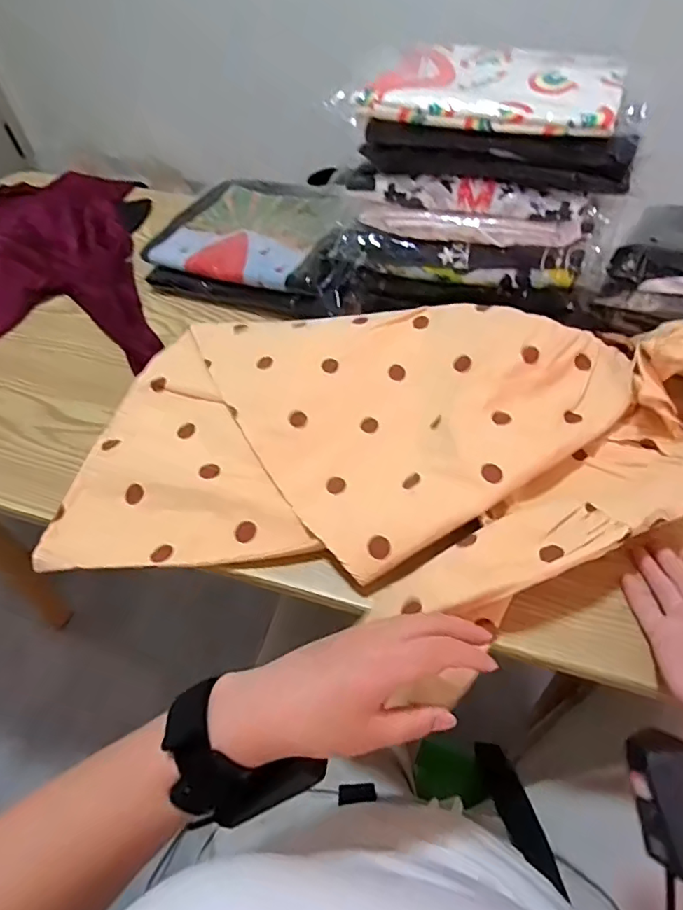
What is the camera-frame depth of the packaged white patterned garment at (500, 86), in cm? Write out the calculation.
Edges: (340, 94), (622, 112)
Real size across the line of sight ≈ 27.4 cm
Size in pixels = √((622 - 340)² + (112 - 94)²) = 283 px
Focal length ≈ 520 px
Depth = focal length × real size / size in pixels = 520 × 27.4 / 283 = 50.3 cm
